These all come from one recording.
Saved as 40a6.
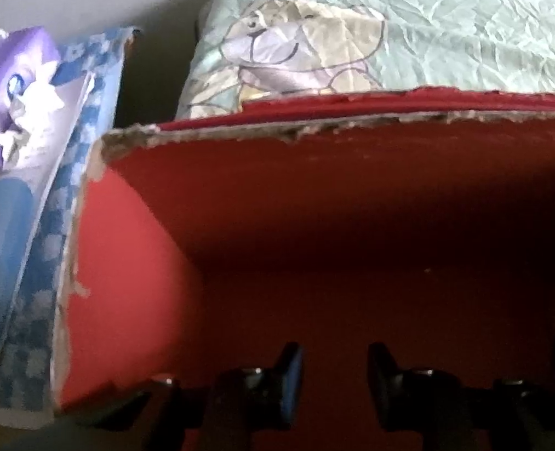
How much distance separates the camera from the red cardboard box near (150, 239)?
16.6 centimeters
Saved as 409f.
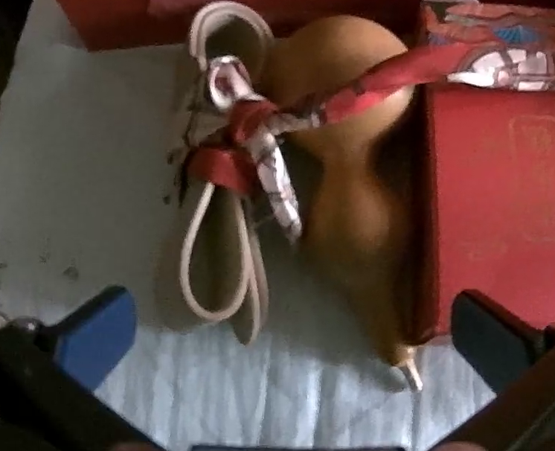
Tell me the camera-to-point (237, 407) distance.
21.7 centimeters
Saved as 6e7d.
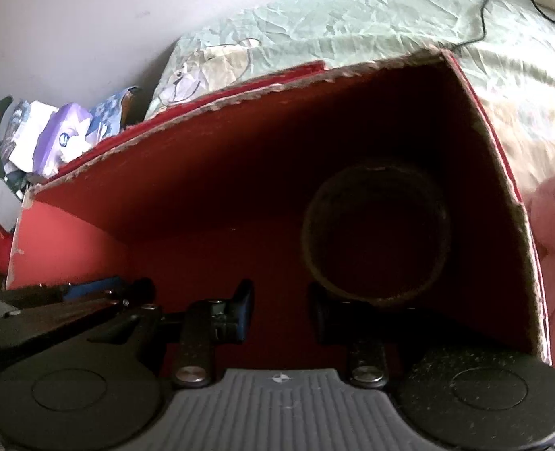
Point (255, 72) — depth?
33.3 centimeters
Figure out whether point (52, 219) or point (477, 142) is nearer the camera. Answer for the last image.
point (477, 142)
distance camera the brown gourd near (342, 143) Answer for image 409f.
18.5 centimeters
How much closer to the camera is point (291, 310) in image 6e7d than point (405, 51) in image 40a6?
11.4 centimeters
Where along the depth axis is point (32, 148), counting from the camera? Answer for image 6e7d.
41.7 centimeters
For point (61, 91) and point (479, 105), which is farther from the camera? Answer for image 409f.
point (61, 91)
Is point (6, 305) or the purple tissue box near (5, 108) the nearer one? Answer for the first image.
point (6, 305)
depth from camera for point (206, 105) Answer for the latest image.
12.8 centimeters
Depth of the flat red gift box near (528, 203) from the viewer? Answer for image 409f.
17.6 centimeters
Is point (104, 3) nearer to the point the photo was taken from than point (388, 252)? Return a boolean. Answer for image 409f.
false
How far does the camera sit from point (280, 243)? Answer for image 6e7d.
23.2 centimeters
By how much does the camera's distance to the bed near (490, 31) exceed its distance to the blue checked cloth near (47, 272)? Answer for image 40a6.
5.6 centimeters
